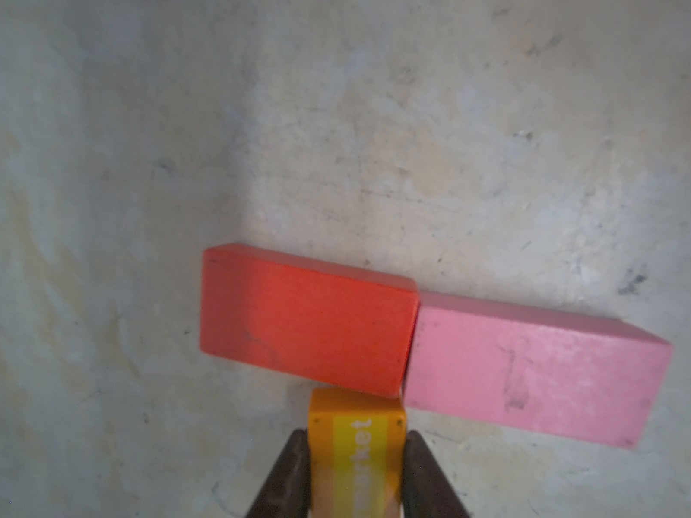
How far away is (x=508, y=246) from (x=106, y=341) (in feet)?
0.433

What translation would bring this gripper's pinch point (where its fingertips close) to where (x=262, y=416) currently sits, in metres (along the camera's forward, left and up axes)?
(0.003, 0.028, 0.004)

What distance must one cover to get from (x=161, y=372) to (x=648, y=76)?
0.157m

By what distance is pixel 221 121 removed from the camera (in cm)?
8.2

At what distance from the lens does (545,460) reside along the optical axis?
0.285 feet

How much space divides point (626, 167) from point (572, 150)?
1.3 cm

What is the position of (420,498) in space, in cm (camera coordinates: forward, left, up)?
(6.6, -1.8, -5.3)

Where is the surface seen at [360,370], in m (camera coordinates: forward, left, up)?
(0.074, -0.004, -0.027)

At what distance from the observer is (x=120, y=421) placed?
0.343ft

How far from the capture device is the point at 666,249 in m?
0.073

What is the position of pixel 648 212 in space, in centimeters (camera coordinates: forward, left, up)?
(7.3, -7.6, 1.1)

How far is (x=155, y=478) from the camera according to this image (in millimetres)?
107

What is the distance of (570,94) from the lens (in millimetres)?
71

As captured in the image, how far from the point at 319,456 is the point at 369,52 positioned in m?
0.099

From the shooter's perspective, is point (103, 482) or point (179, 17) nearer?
point (179, 17)

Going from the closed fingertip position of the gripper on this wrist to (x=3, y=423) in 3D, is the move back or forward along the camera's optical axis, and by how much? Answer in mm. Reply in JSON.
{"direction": "forward", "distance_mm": 19}

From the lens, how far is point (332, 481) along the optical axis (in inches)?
3.00

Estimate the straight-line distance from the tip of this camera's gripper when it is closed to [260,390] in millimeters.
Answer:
31

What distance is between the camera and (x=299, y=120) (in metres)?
0.079

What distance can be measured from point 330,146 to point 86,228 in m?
0.082

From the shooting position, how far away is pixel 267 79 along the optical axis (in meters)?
0.079

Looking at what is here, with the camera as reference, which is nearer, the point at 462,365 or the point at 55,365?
the point at 462,365

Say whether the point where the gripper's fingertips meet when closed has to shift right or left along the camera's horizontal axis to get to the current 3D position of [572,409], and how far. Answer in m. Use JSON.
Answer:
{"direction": "right", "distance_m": 0.056}

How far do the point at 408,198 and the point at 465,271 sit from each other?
25 millimetres

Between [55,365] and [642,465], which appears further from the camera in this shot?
[55,365]
